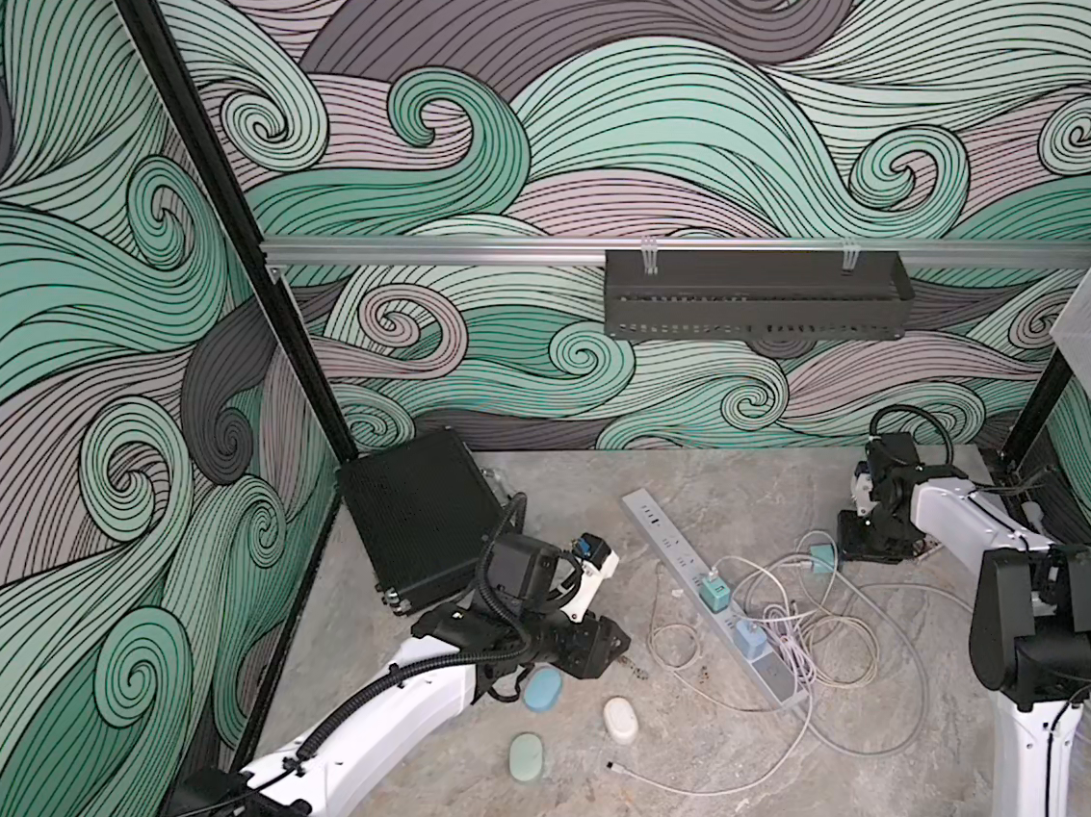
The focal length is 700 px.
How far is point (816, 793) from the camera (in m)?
0.861
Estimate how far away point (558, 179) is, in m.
0.917
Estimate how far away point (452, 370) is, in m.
1.149
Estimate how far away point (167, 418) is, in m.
0.815
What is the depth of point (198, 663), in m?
0.870
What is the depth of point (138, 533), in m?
0.769
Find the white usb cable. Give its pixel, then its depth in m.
(740, 707), 0.933 m
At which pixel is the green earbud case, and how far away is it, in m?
(528, 752), 0.875 m
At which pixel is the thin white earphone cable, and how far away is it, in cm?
(649, 628), 100.7 cm
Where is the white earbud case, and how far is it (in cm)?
(621, 718), 90.2 cm
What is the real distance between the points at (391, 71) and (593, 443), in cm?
62.6
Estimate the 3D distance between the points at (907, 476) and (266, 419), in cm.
88.9
